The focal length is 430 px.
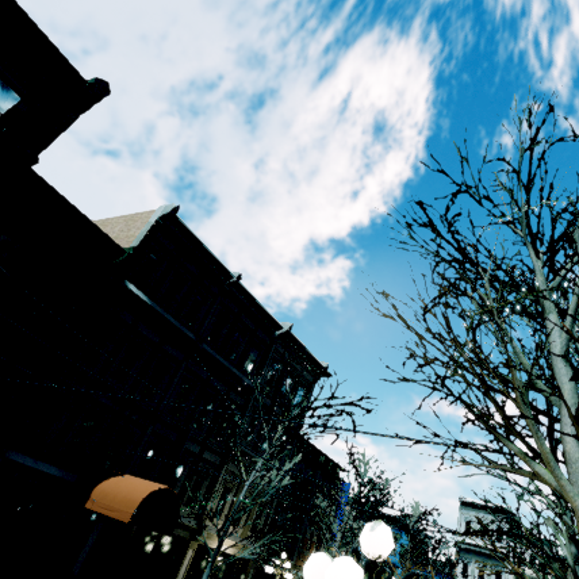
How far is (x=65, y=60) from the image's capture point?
627 inches

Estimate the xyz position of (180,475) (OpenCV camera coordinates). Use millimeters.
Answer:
(-4677, 8333, 21359)

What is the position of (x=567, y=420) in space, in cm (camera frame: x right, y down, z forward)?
(301, 139, 443)

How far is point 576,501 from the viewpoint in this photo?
12.9 feet

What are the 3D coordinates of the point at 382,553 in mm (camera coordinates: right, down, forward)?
(681, 1824, 3124)

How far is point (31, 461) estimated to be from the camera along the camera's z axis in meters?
16.2

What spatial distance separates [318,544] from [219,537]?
15.8 meters

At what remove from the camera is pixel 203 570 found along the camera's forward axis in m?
22.0

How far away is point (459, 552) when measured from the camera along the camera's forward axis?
45942mm

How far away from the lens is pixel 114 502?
15532mm

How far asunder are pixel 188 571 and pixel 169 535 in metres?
7.00

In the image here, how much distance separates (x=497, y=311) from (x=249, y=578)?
82.6 feet

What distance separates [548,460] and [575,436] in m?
0.47

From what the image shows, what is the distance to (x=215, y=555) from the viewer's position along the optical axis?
59.0 ft

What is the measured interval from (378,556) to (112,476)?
15897 mm

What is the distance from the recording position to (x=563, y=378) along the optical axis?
15.5 feet

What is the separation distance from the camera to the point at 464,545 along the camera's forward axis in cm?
4568

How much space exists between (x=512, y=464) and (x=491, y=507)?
1969 inches
